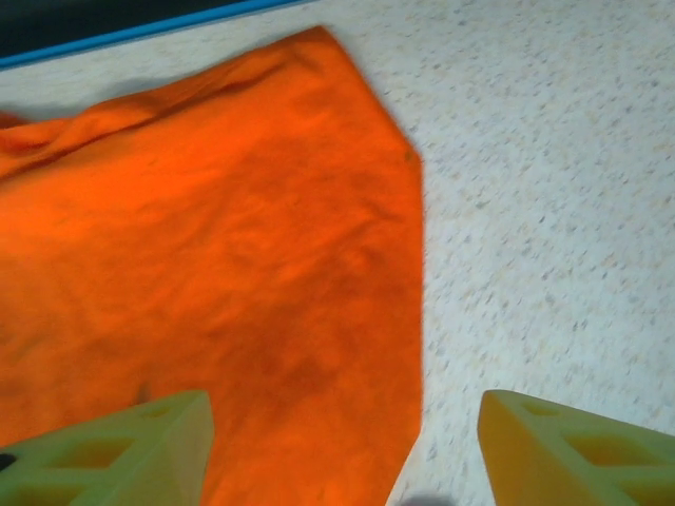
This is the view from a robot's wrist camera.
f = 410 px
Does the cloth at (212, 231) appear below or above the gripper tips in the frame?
above
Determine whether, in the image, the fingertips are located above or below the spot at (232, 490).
above
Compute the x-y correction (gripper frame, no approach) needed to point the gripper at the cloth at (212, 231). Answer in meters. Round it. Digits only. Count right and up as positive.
(-0.09, -0.04)
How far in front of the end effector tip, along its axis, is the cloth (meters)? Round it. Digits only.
0.20
